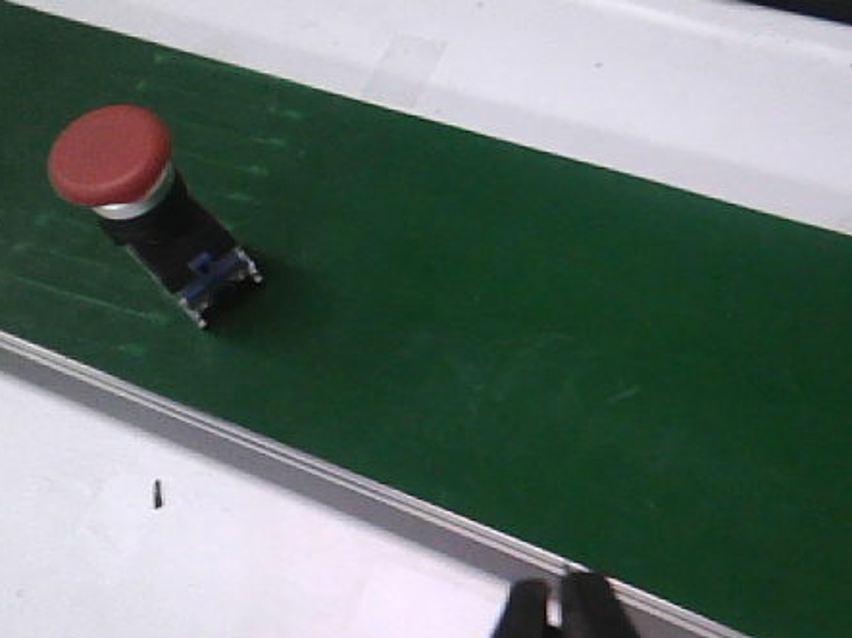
### What is the distance between the camera and the red button in inches? No need to be exact. Number only.
12

### I'm wondering whether the red button is less wide than 0.71 inches. (yes/no)
no

